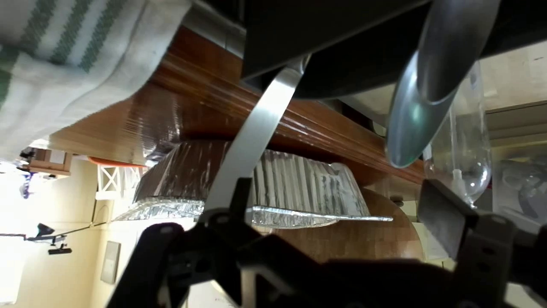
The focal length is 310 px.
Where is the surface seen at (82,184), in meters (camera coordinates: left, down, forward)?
(2.165, 0.330, 3.524)

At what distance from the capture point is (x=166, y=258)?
94 millimetres

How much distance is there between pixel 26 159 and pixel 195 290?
161.9cm

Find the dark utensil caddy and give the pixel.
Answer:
[337, 43]

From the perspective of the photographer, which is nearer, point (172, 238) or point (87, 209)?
point (172, 238)

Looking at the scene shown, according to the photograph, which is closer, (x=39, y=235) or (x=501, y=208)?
(x=501, y=208)

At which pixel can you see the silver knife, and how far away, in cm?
(256, 136), 19.1 cm

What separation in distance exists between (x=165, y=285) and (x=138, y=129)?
0.673 feet

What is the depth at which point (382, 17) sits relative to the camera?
118 millimetres

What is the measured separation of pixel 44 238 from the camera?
290.5 centimetres

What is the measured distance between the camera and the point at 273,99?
184 mm

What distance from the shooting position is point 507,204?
0.972 m

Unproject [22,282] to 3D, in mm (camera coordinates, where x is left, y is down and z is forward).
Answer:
(2511, 1268, 3129)

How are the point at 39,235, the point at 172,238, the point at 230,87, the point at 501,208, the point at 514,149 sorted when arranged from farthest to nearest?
1. the point at 39,235
2. the point at 501,208
3. the point at 514,149
4. the point at 230,87
5. the point at 172,238

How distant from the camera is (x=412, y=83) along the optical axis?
120 mm

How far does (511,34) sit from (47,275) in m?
4.220

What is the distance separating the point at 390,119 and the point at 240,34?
11.1 cm

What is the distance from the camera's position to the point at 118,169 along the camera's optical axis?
135.81 inches

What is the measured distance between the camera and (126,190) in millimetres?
3274
